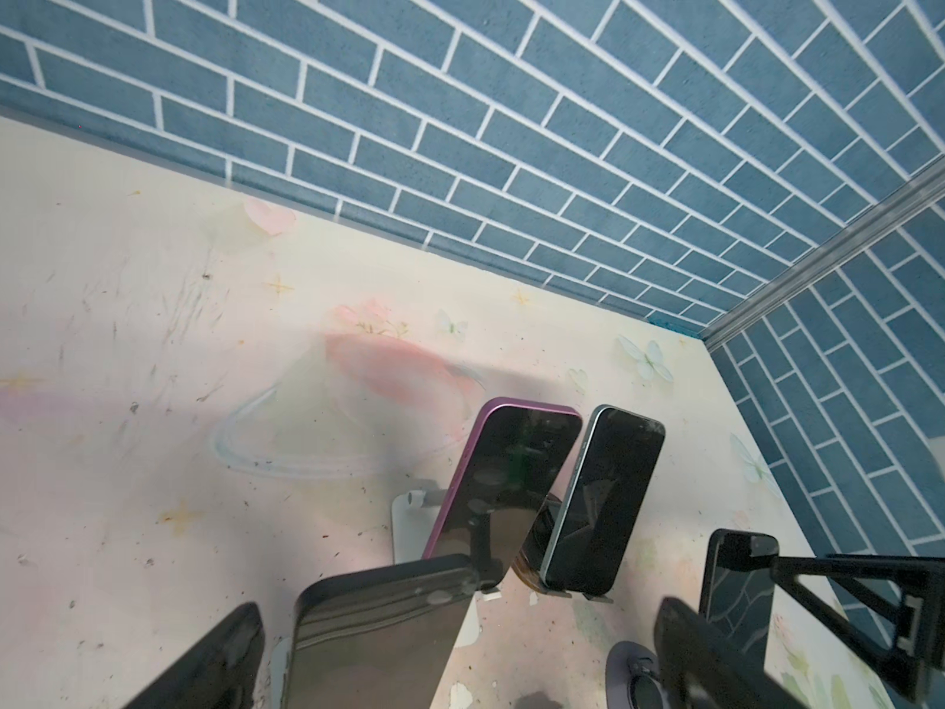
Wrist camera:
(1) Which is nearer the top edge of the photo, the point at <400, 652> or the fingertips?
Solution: The fingertips are closer to the top edge than the point at <400, 652>.
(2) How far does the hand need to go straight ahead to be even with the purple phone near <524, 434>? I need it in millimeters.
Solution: 125 mm from the fingertips.
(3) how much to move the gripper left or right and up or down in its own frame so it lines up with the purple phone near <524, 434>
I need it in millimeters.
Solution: You'd move 37 mm right and 40 mm down.
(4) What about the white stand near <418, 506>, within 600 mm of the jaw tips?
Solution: yes
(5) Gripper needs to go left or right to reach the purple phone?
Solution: My answer: right.
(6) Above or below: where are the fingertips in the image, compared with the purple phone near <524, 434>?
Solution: In the image, the fingertips are below the purple phone near <524, 434>.
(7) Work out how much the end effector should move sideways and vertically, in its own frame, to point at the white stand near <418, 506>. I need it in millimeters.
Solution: Shift 33 mm left and 145 mm down.
